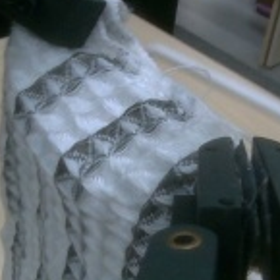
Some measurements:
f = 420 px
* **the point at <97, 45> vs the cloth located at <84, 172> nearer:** the cloth located at <84, 172>
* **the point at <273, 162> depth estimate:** 91 mm
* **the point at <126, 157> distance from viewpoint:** 103 mm
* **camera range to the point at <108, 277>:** 113 mm
